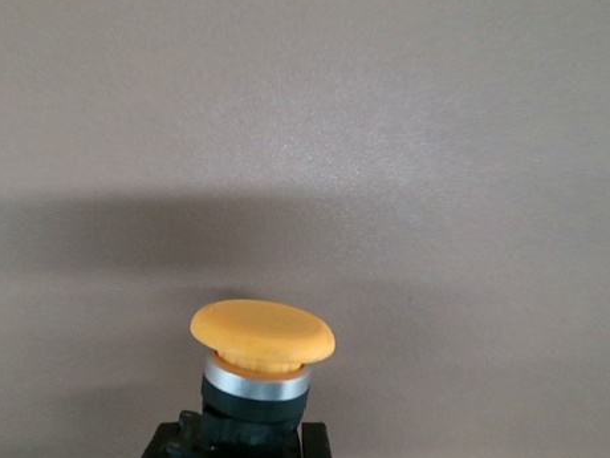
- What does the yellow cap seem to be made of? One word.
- Plastic
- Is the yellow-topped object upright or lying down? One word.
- Upright
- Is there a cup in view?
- No, there is no cup in view.
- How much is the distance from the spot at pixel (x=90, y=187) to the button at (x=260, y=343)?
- 104 millimetres
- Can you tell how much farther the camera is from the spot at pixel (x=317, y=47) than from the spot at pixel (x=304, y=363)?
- 63 millimetres
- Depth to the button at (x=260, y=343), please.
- 128 millimetres
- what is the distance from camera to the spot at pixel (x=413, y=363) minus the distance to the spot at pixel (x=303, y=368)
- 72 millimetres
